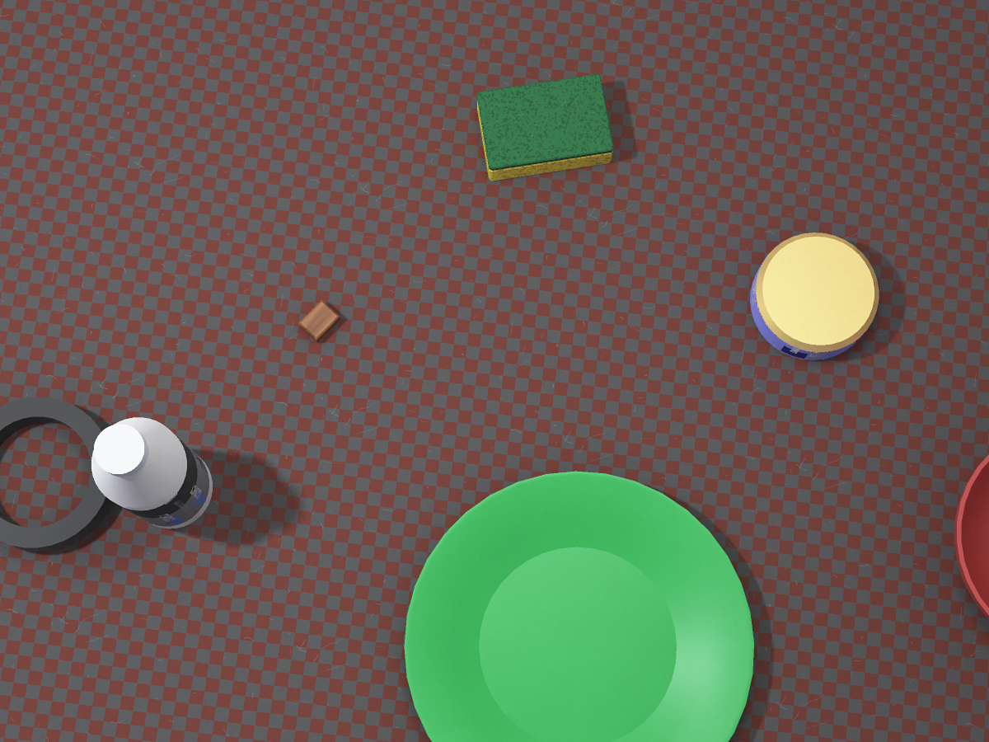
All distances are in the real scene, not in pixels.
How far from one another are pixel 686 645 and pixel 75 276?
0.499 m

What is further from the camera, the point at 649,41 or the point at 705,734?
the point at 649,41

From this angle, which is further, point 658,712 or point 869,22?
point 869,22

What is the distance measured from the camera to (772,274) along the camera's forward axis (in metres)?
1.181

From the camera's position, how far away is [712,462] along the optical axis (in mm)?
1190

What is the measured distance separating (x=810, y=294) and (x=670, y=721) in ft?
1.001

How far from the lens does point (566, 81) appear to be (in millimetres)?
1213

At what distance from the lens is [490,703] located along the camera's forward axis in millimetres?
1151

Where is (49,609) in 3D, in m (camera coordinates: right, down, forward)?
(-0.303, 0.163, 1.168)

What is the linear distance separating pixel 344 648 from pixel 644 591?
207 millimetres

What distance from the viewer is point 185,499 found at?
3.649 ft

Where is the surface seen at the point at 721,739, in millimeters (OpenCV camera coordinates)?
(150, 243, 1131)

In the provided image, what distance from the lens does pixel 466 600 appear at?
1161mm

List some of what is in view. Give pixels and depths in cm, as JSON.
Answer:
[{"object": "block", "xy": [320, 321], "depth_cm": 119.7}]

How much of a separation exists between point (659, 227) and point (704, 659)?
0.306m

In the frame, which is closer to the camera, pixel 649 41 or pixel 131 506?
pixel 131 506

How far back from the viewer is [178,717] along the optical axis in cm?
115.4

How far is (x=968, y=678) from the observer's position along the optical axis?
116.1 centimetres
